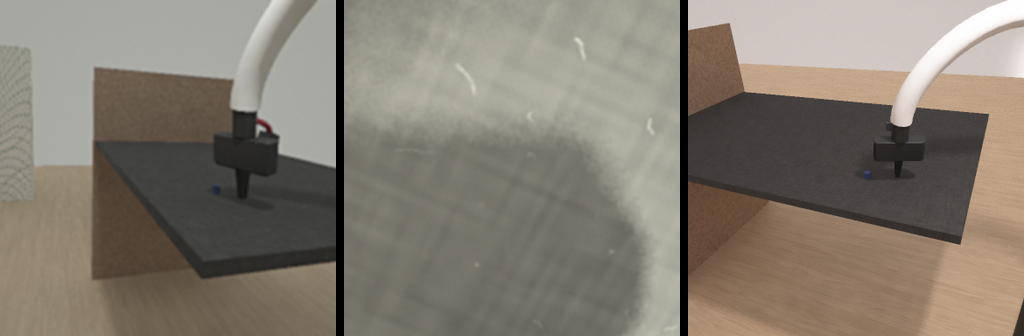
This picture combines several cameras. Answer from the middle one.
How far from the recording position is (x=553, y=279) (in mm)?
141

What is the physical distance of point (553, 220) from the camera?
0.137 metres

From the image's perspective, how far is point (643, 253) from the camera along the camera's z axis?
0.472 feet

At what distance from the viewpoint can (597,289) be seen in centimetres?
14.4

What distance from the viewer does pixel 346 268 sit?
0.129 meters

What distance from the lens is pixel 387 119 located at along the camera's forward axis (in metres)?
0.123
